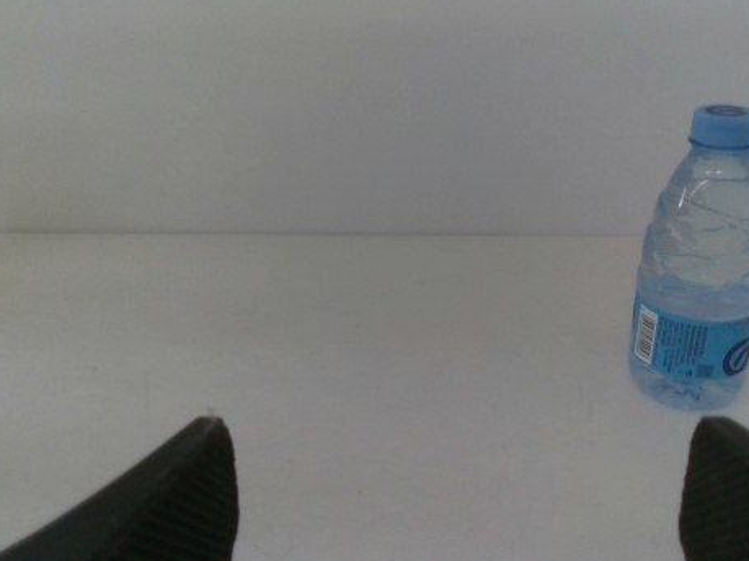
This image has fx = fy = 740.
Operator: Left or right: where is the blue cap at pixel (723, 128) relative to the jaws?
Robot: right
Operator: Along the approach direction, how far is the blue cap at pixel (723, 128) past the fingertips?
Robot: 25.5 cm
